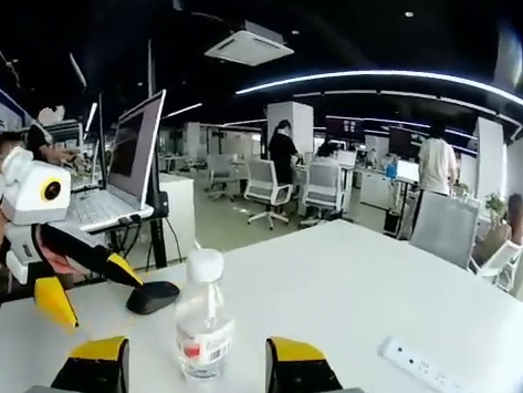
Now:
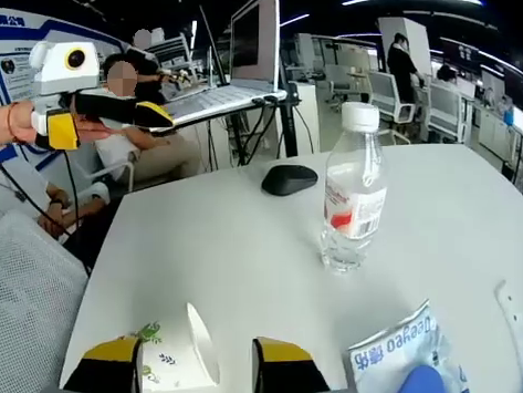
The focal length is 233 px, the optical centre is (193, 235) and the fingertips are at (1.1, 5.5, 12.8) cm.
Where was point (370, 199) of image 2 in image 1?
[215, 337]
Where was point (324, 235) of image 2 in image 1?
[181, 358]
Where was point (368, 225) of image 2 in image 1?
[219, 351]
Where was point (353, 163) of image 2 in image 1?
[198, 308]
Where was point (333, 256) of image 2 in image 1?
[193, 373]
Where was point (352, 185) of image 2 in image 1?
[196, 327]
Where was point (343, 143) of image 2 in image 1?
[190, 290]
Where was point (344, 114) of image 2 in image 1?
[191, 265]
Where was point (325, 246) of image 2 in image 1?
[184, 365]
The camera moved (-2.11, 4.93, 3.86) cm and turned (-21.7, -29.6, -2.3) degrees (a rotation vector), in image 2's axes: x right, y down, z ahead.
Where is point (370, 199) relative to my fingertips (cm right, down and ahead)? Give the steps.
In image 1: (215, 337)
Lens distortion: too large to triangulate
Depth ≈ 14.8 cm
Right of the camera ≈ 14.5 cm
Down from the camera ≈ -2.9 cm
From the fingertips = (right, down, depth) - fingertips = (14.5, -2.9, 14.8) - (1.1, 5.5, 12.8) = (13.4, -8.4, 2.0) cm
Between the fingers? no
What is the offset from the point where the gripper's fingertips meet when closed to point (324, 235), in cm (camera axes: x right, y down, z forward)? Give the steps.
In image 1: (181, 358)
Lens distortion: too large to triangulate
Depth ≈ 21.7 cm
Right of the camera ≈ 13.8 cm
Down from the camera ≈ 0.0 cm
From the fingertips = (right, down, depth) - fingertips = (13.8, 0.0, 21.7) - (1.1, 5.5, 12.8) = (12.7, -5.5, 8.9) cm
Between the fingers? no
